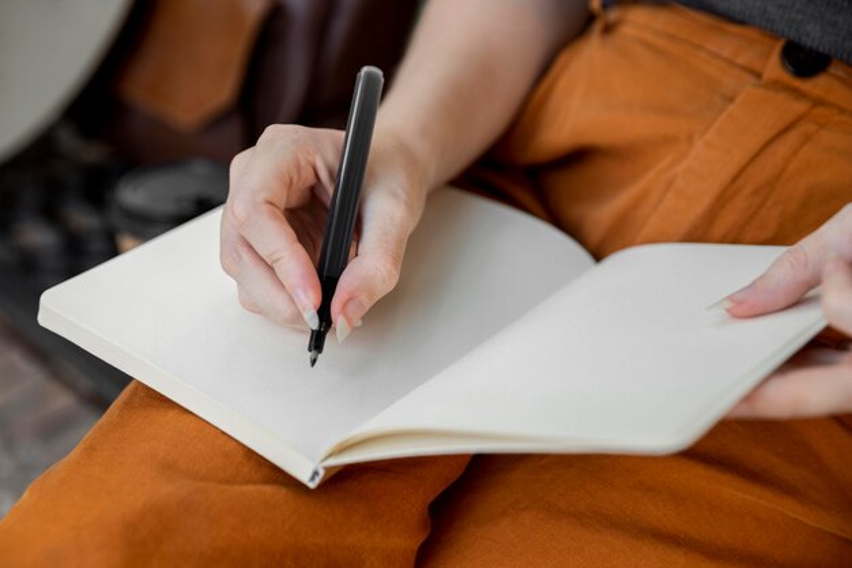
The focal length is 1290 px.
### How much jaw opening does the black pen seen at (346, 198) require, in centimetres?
about 1 centimetre

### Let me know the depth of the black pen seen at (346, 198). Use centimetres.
about 54 centimetres

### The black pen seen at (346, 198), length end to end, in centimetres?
about 13 centimetres

